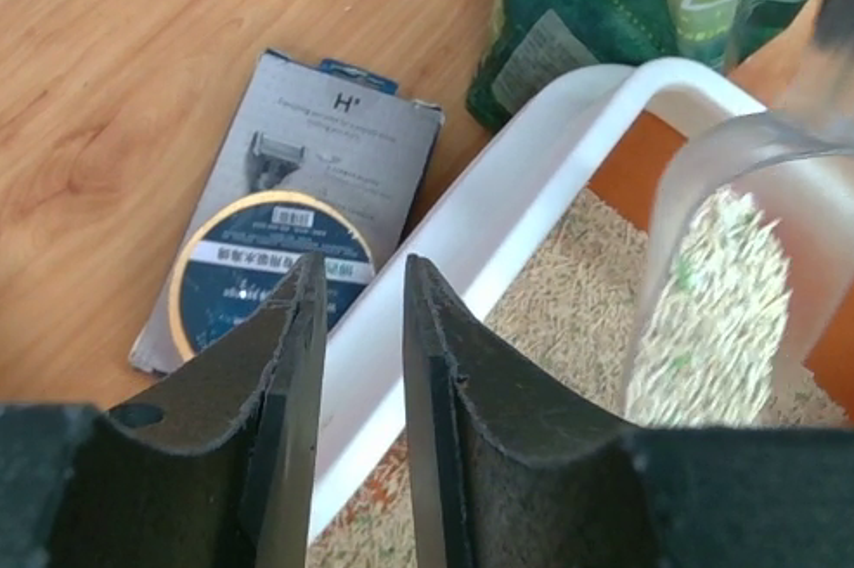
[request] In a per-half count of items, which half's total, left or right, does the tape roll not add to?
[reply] Right.
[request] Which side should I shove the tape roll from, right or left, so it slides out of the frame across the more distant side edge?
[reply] Left.
